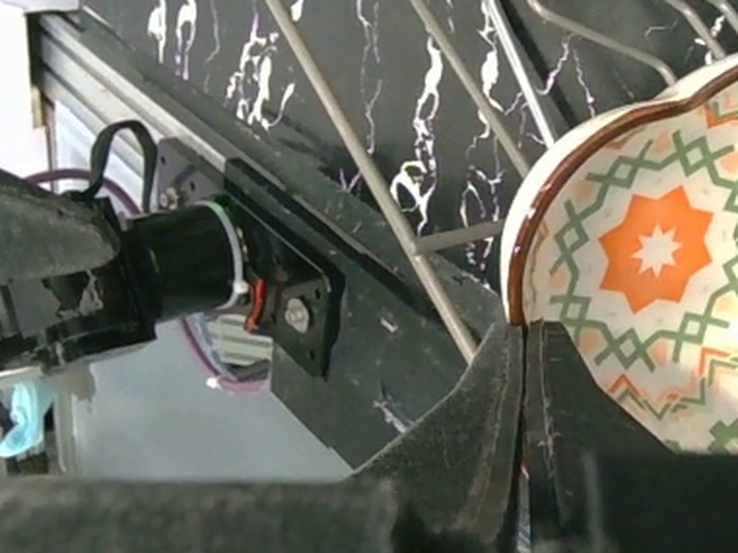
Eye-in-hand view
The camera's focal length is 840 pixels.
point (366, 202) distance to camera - 41.8 cm
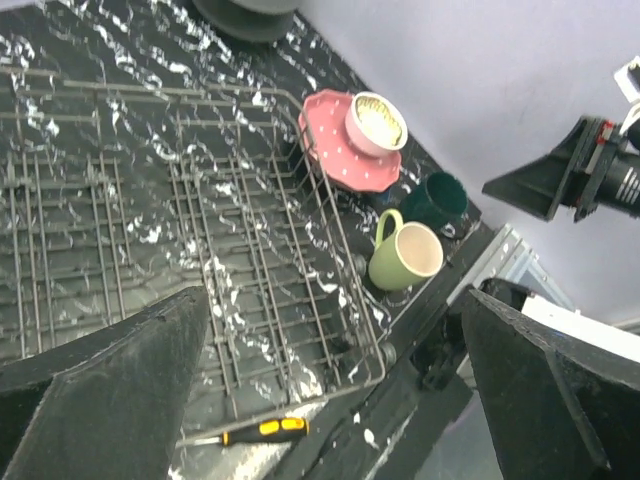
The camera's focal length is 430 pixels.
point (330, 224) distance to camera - 69.1 cm
